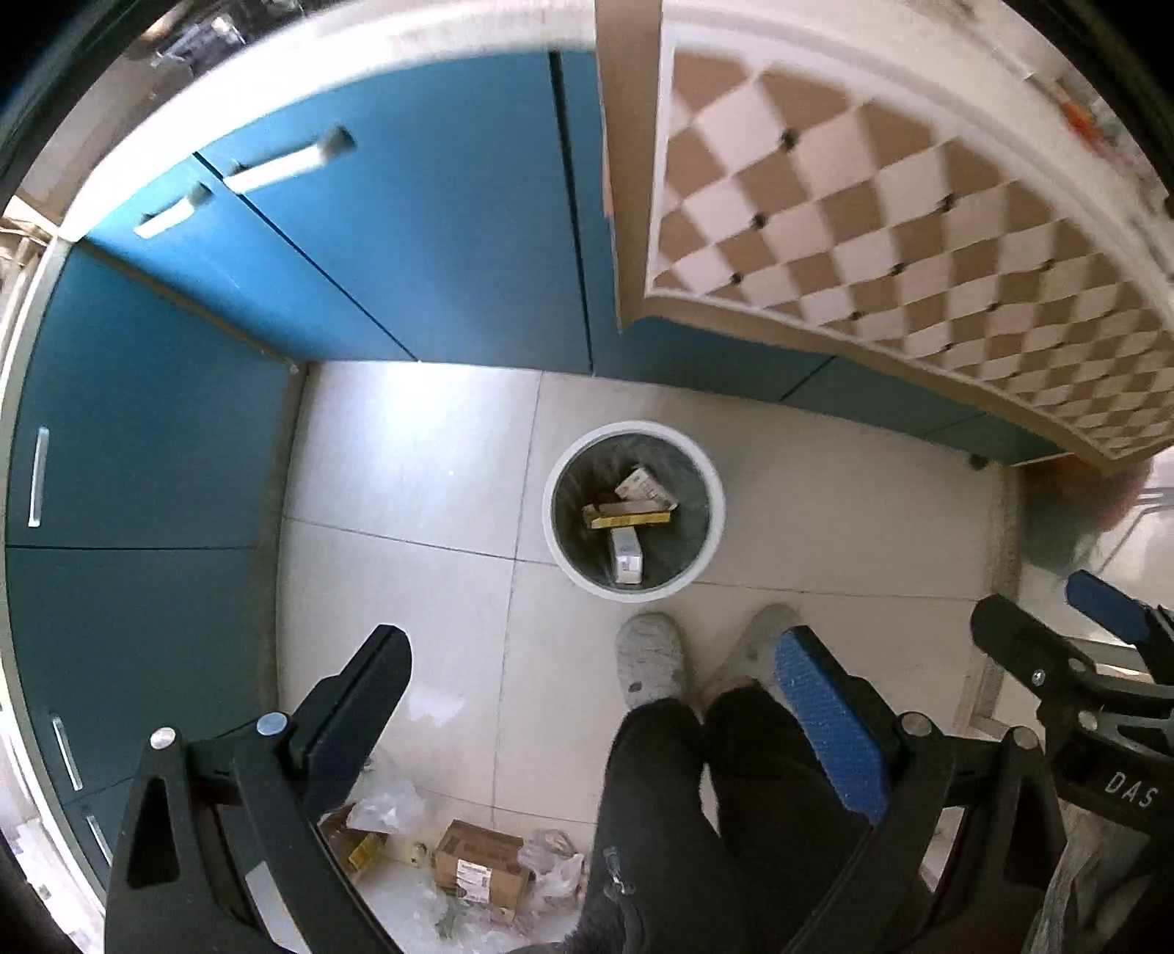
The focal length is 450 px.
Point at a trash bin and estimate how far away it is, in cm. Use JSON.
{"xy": [679, 548], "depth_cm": 69.5}
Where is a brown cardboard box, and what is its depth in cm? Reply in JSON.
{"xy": [475, 862], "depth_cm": 69.0}
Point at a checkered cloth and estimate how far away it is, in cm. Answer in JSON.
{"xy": [808, 203], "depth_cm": 21.7}
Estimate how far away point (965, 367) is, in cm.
32.1
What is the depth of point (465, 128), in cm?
21.2
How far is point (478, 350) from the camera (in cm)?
62.6
